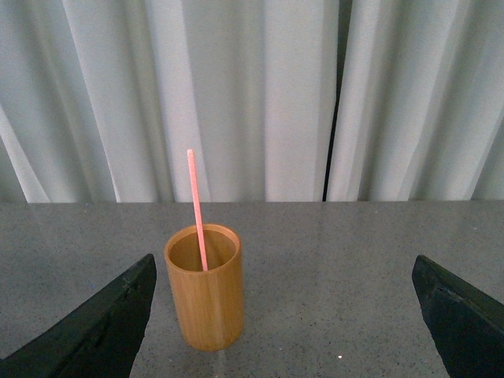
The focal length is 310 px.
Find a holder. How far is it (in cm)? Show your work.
Pixel: (204, 287)
Edge pixels: (172, 288), (242, 286)
Size in the image = sqrt((242 - 172)^2 + (288 - 286)^2) = 70 px
Actual size ≈ 7.5 cm
Depth = focal length * actual size / size in the image = 310 * 7.5 / 70 = 33.2 cm
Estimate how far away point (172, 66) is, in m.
0.513
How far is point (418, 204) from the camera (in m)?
0.642
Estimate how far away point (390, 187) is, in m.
0.648
